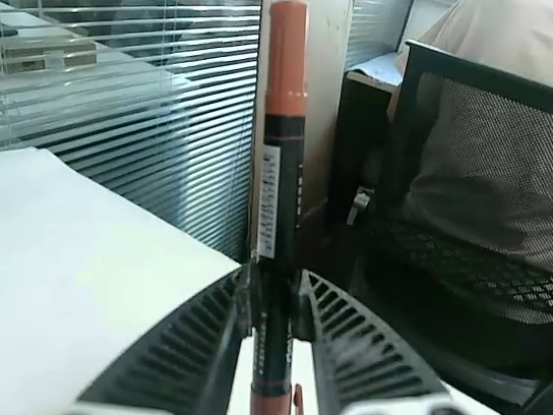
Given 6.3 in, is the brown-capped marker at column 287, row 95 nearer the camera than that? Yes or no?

yes

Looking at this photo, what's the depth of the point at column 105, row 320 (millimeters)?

480 mm

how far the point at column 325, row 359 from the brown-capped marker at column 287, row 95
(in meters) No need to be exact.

0.06 m

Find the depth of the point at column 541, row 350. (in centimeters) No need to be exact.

80 cm

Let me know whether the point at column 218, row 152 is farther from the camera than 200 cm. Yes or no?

no

